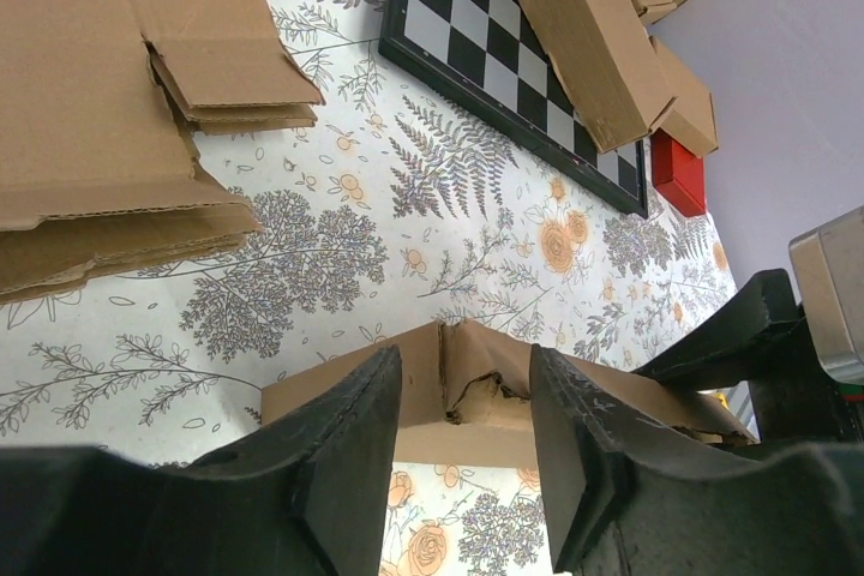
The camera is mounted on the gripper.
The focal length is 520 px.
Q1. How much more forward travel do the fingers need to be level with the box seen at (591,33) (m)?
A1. 0.346 meters.

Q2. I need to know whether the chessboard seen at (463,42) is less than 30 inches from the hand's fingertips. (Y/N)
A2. Y.

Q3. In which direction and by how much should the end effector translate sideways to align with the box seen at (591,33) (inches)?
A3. Right: 3.7 inches.

